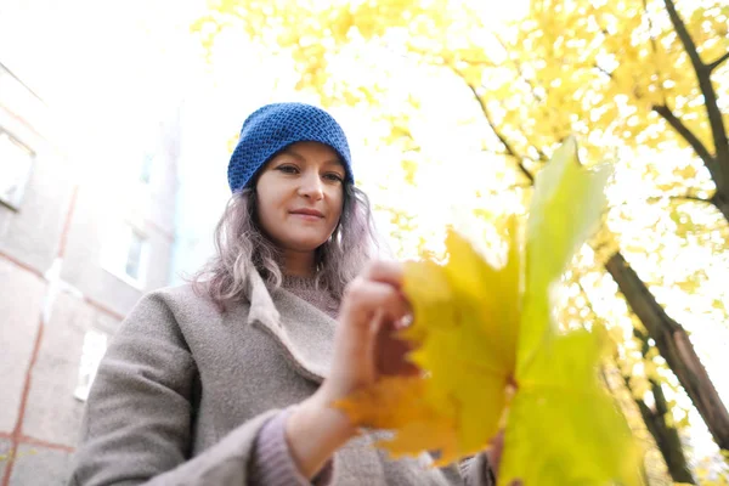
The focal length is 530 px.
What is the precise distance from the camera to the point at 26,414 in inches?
94.9

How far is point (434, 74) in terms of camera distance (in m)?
2.26

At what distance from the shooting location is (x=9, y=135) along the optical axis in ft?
8.46

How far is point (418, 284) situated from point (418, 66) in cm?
210

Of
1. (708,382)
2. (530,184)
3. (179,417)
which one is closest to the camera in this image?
(179,417)

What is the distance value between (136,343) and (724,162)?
1500mm

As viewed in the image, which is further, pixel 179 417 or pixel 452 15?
pixel 452 15

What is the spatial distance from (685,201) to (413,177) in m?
0.99

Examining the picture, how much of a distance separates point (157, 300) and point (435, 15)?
160cm

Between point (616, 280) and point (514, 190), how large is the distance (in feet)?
1.49

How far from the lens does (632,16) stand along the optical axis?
5.08 feet

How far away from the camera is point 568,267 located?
30 cm

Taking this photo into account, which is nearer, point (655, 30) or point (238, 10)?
point (655, 30)

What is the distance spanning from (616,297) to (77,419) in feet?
8.74

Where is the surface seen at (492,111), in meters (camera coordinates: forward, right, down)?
(2.10, 0.51, -0.52)

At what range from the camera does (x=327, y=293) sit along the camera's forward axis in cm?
104

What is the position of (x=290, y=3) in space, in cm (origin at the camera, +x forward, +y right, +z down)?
(200, -28, -91)

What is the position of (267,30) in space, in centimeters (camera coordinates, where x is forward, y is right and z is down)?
(210, -38, -84)

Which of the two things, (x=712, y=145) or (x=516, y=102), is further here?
(x=516, y=102)

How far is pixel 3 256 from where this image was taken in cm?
244

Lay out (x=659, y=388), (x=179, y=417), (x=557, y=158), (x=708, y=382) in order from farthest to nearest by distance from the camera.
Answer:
(x=659, y=388) > (x=708, y=382) > (x=179, y=417) > (x=557, y=158)

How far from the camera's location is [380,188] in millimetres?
2697

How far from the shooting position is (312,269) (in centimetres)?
109
